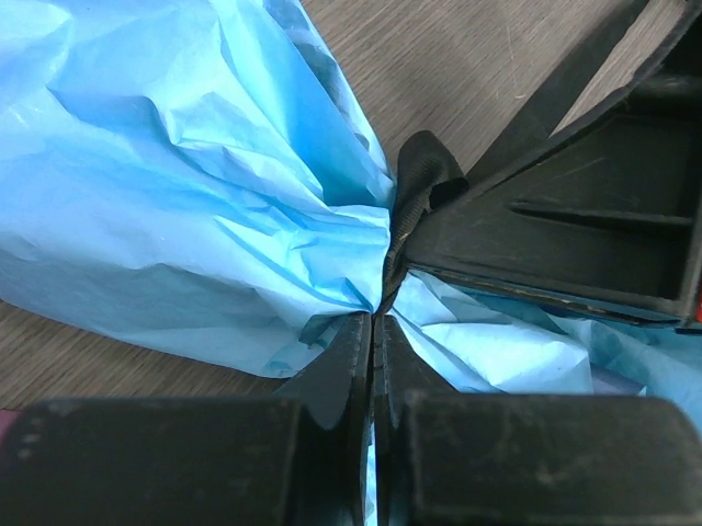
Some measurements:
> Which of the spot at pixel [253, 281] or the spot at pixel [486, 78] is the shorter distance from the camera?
Looks like the spot at pixel [253, 281].
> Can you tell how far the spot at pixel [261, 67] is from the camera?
I'd estimate 0.137 m.
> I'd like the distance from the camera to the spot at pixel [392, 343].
I'd estimate 0.112 m.
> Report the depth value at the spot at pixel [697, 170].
Around 0.117 m.
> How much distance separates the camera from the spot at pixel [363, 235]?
Estimated at 0.135 m.
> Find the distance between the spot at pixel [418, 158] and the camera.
Depth: 0.147 m.
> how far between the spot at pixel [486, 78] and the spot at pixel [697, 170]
Best guess: 0.174 m.
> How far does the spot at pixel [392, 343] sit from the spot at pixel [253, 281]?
About 0.040 m apart.
